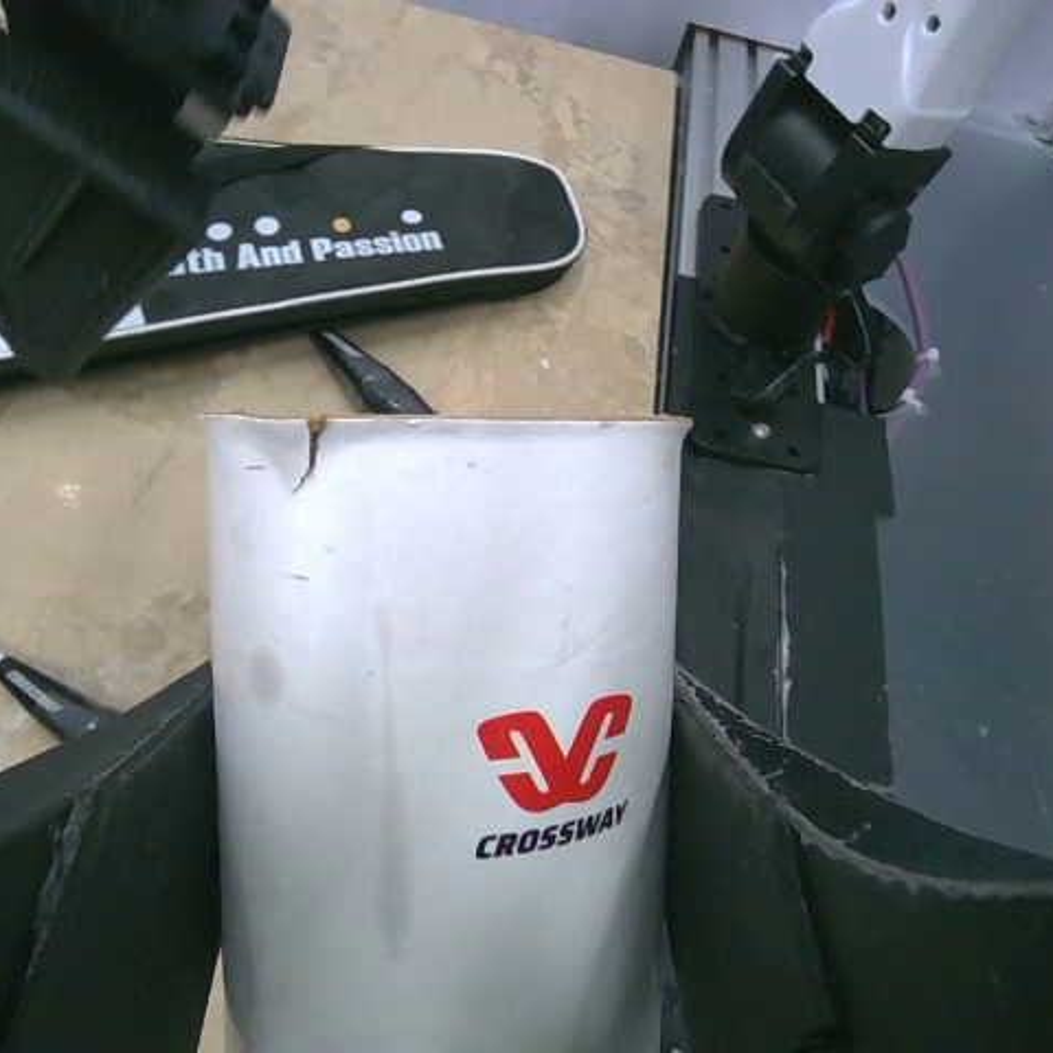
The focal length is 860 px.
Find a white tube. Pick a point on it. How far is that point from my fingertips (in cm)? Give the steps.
Where the fingertips would meet: pixel (451, 675), depth ≈ 14.8 cm
White tube: pixel (444, 593), depth ≈ 8.7 cm
Ahead = object depth - fingertip depth = 8.7 - 14.8 = -6.1 cm
Right of the fingertips ≈ 0.3 cm
Down from the fingertips ≈ -1.8 cm
Straight-line distance = √(ahead² + right² + down²) = √((-6.1)² + 0.3² + (-1.8)²) = 6.4 cm
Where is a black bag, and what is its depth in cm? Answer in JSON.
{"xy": [325, 235], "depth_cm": 44.7}
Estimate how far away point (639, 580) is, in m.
0.10
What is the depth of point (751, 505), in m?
0.43
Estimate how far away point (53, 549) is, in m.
0.37
